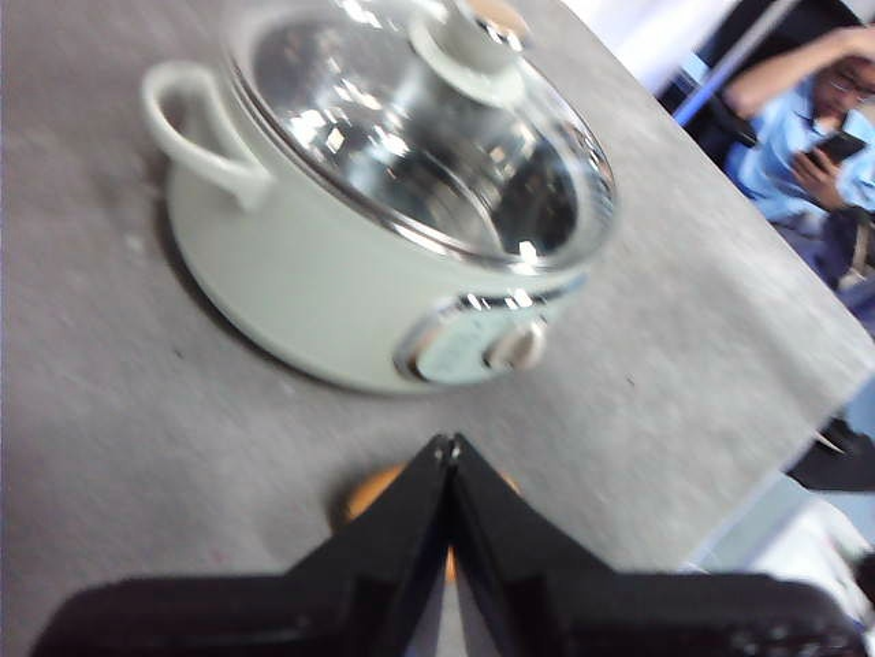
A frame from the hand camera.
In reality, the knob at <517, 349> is three centimetres wide.
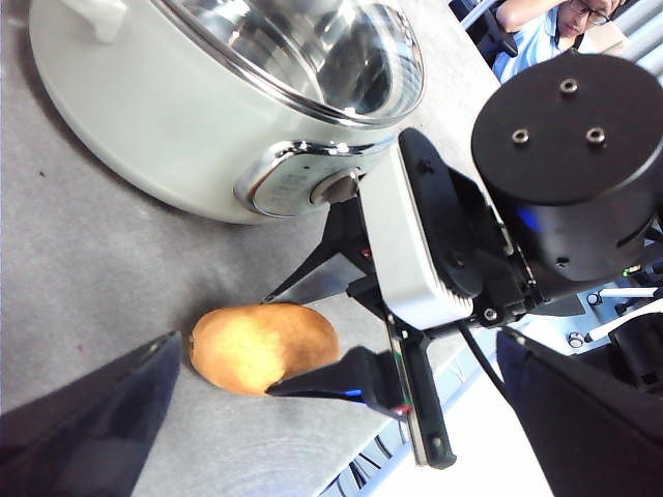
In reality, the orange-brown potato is five centimetres wide.
